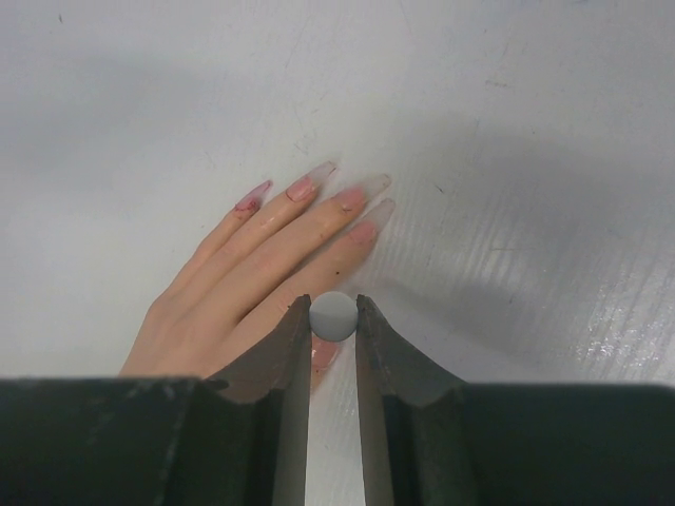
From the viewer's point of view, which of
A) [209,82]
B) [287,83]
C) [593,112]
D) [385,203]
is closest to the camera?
[593,112]

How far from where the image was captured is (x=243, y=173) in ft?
0.668

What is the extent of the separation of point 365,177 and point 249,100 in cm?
7.7

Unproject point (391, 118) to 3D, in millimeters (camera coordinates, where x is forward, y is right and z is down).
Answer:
(169, 22, -58)

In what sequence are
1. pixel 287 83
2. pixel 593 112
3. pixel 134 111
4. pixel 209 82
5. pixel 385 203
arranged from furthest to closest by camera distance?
pixel 134 111 > pixel 209 82 > pixel 287 83 > pixel 385 203 > pixel 593 112

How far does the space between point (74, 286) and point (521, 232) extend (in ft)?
0.883

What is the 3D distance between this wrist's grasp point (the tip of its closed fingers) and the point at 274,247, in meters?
0.040

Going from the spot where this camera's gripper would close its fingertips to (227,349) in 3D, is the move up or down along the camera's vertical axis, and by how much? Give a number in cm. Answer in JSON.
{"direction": "down", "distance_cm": 1.9}

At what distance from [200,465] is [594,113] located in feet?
0.512

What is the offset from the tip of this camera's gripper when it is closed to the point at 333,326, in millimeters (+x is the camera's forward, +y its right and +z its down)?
(-22, 0, 3)

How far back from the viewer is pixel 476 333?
0.152 metres

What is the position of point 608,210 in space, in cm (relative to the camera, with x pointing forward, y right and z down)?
(13.4, 8.8, -1.6)

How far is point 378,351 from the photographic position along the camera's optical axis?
3.67 inches

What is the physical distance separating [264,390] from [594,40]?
0.153m

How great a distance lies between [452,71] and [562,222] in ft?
0.232

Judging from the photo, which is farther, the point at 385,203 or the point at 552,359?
the point at 385,203

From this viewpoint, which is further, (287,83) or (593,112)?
(287,83)

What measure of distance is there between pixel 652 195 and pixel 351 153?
4.26 inches

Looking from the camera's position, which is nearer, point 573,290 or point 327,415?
point 573,290

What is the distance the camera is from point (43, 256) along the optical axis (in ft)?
0.935

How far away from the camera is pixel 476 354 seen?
0.499ft

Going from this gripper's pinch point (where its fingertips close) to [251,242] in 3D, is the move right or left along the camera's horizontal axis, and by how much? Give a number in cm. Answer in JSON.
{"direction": "left", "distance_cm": 3.7}

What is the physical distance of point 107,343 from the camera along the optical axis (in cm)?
25.1

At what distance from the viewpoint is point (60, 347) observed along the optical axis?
274 millimetres

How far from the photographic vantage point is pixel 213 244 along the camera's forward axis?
19.2 centimetres

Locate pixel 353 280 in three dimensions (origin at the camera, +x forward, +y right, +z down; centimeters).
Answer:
(17.4, 0.6, 1.0)

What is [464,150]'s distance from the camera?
155 millimetres
